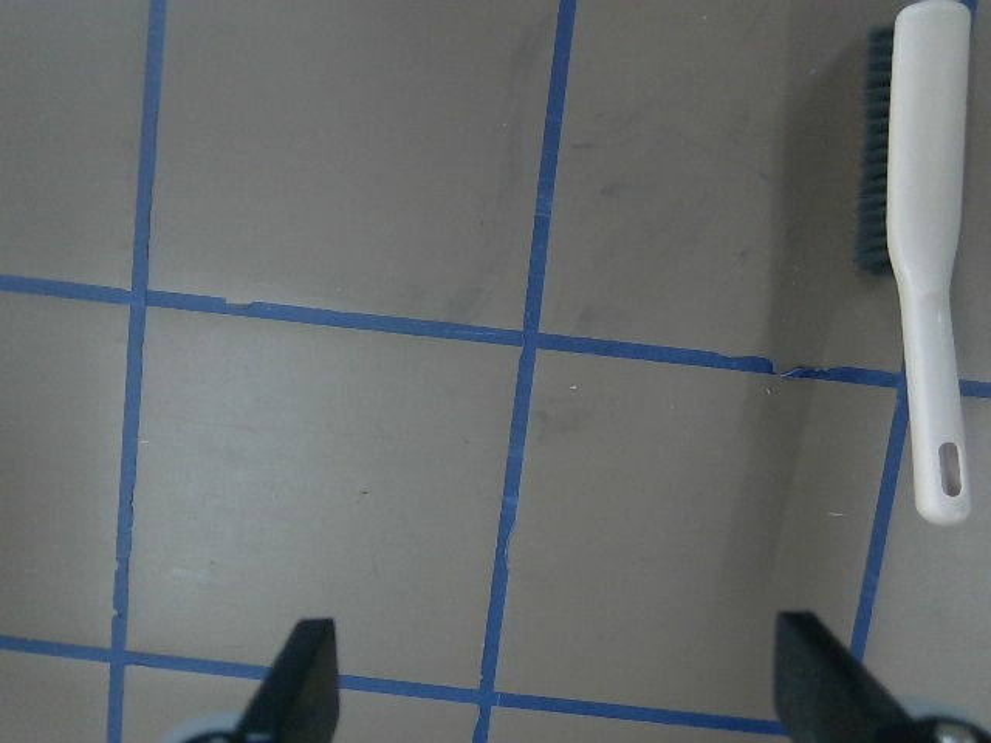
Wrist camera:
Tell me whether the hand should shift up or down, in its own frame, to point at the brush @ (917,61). up
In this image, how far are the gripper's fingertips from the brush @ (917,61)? roughly 375 millimeters
